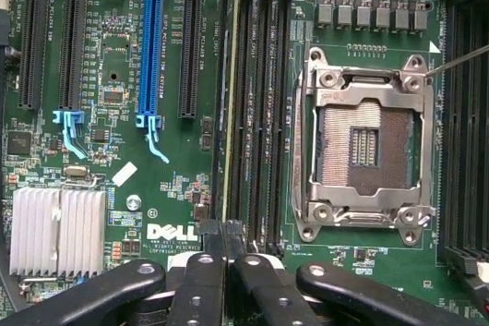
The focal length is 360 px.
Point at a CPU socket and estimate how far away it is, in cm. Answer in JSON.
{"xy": [364, 119], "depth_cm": 19.2}
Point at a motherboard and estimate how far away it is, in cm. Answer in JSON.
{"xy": [220, 53], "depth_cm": 19.2}
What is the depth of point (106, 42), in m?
0.192
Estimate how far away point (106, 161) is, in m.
0.190
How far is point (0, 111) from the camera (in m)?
0.181
